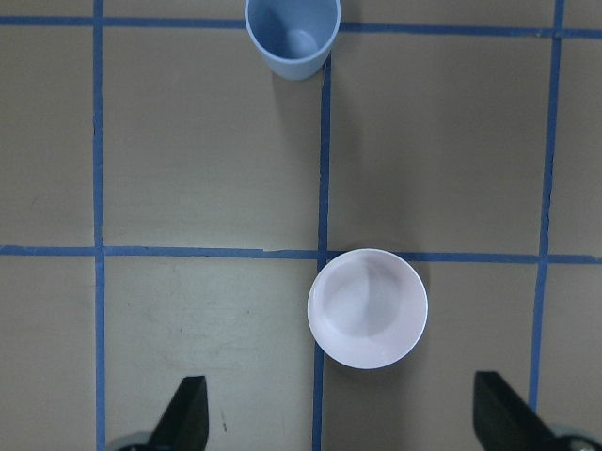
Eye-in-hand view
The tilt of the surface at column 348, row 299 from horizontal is 1 deg.
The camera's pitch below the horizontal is 86 deg.
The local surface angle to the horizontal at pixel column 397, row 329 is 68 deg.
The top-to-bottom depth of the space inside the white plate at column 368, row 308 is 4.2 centimeters.
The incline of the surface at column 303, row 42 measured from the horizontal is 3 deg.
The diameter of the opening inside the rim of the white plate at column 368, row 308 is 10.9 centimeters.
